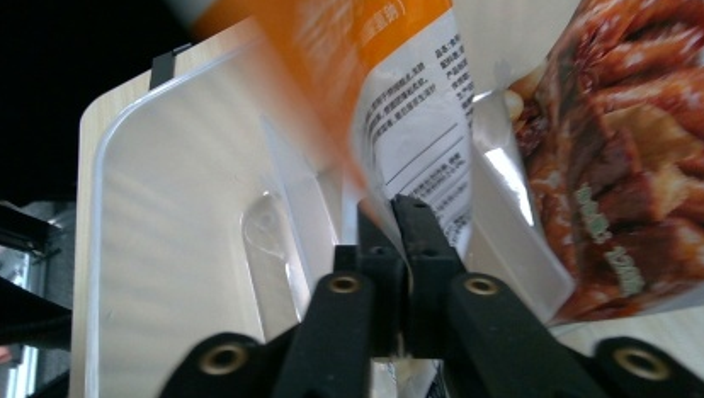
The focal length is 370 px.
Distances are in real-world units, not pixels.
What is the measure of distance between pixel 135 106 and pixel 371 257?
0.137m

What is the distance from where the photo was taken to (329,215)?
0.704 ft

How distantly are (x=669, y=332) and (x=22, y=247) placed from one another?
61.02 inches

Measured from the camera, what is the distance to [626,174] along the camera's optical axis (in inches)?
4.59

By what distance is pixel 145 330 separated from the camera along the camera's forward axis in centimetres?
13.3

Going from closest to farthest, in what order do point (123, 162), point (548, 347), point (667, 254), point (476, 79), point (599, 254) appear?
point (548, 347) → point (667, 254) → point (599, 254) → point (123, 162) → point (476, 79)

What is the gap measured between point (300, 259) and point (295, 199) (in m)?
0.035

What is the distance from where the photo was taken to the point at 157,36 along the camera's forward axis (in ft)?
2.408

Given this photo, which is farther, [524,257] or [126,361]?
[524,257]

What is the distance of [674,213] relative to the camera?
0.101 meters

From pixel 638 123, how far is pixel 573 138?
0.033 meters

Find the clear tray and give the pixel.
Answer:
(164,204)

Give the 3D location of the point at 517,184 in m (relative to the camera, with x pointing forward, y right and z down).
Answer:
(0.191, 0.086, -0.007)

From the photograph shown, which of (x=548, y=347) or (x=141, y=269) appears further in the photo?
(x=141, y=269)

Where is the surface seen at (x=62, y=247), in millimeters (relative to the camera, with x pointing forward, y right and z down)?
(1170, -926, 155)

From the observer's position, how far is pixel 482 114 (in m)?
0.216

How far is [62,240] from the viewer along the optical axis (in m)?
1.186

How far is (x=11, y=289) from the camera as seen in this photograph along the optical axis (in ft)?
1.221
